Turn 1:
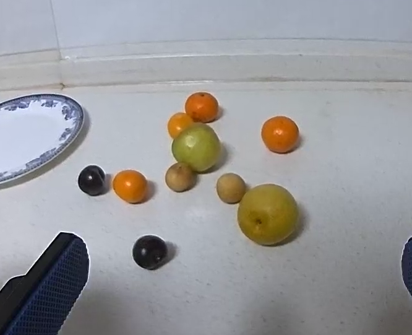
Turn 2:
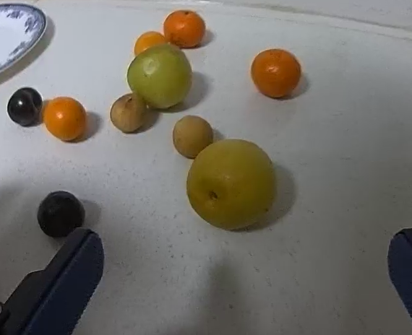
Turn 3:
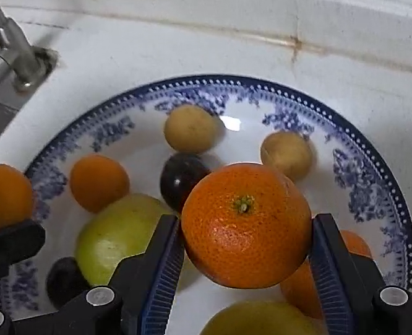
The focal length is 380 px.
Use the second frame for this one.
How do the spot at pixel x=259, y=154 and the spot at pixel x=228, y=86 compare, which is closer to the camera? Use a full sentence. Comparing the spot at pixel x=259, y=154 with the spot at pixel x=228, y=86, the nearer to the camera is the spot at pixel x=259, y=154.
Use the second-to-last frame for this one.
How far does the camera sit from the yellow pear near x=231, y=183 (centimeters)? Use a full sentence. The yellow pear near x=231, y=183 sits 19.0 centimeters from the camera.
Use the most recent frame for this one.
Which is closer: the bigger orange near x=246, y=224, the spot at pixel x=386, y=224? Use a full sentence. Checking the bigger orange near x=246, y=224 against the spot at pixel x=386, y=224, the one with less depth is the bigger orange near x=246, y=224.
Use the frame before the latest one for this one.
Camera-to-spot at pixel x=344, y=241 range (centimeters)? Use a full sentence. Looking through the camera, the spot at pixel x=344, y=241 is about 21.0 centimeters away.
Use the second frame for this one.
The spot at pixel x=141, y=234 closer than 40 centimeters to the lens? yes
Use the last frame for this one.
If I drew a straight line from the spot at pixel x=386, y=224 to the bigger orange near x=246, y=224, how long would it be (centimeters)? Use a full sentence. The 3D distance between the spot at pixel x=386, y=224 and the bigger orange near x=246, y=224 comes to 9.9 centimeters.
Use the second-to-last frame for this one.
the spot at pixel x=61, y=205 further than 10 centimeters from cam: yes
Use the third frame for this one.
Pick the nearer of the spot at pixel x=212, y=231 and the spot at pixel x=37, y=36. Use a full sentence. Looking at the spot at pixel x=212, y=231 and the spot at pixel x=37, y=36, the camera sits closer to the spot at pixel x=212, y=231.
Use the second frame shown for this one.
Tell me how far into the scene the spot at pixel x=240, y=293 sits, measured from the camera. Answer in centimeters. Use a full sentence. The distance from the camera to the spot at pixel x=240, y=293 is 19.0 centimeters.
